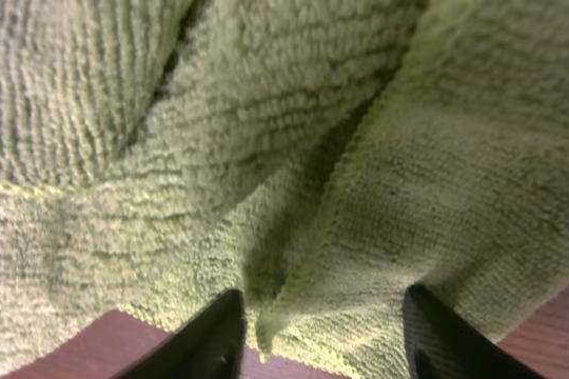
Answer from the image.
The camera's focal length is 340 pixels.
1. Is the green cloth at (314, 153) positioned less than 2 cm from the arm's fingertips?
nope
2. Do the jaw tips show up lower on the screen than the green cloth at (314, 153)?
yep
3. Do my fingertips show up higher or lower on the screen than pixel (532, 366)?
higher
